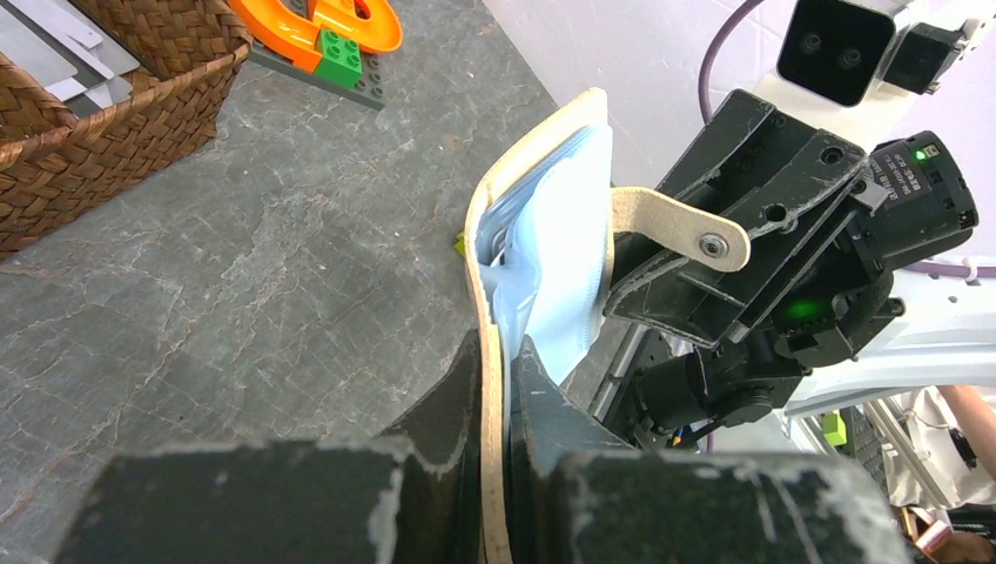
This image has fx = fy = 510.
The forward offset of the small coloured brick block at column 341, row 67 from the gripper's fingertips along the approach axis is 28.7 centimeters.
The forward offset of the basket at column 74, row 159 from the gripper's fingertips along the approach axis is 8.5 centimeters.
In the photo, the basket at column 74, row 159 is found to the left of the gripper.
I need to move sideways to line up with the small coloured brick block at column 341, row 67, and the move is 12.0 centimeters left.
